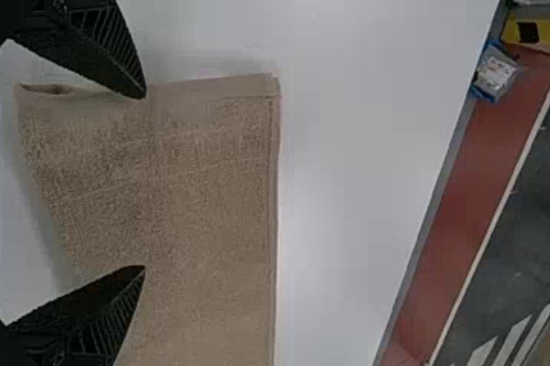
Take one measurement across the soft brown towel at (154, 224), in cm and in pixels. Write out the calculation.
Actual size ~ 17.1 cm
Edge pixels: (58, 229), (275, 219)
Size in pixels = sqrt((275 - 58)**2 + (229 - 219)**2) = 217 px
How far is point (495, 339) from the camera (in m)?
4.123
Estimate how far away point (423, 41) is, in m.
0.316
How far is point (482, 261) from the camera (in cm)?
286.0
